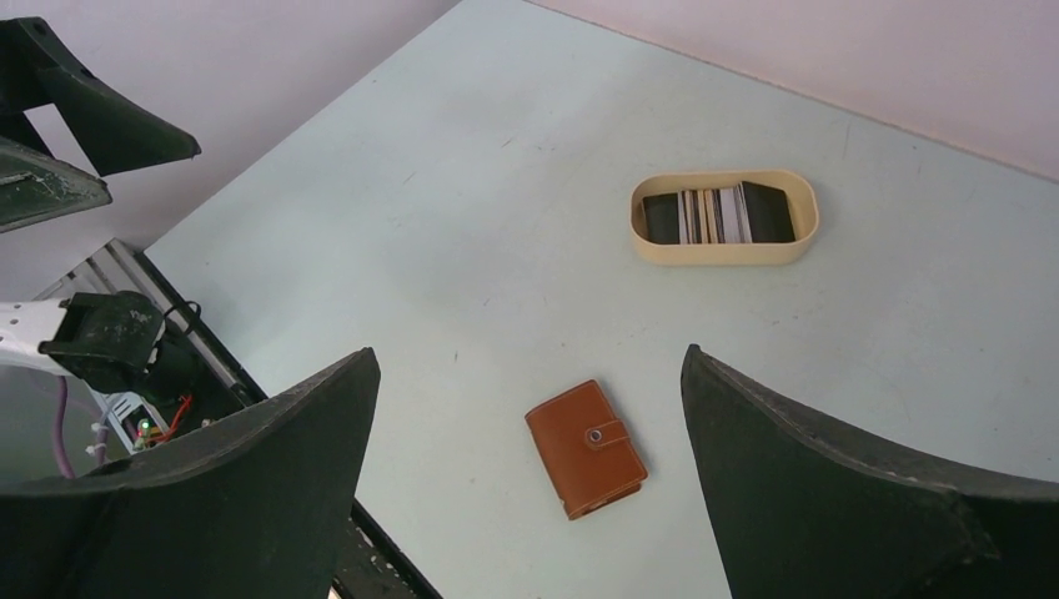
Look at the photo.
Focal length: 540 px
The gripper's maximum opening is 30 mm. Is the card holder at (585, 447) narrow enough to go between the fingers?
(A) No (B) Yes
(A) No
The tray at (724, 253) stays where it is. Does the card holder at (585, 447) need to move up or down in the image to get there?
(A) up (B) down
(A) up
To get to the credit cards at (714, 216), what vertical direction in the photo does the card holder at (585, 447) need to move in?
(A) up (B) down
(A) up
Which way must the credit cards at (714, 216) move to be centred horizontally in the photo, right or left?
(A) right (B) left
(B) left
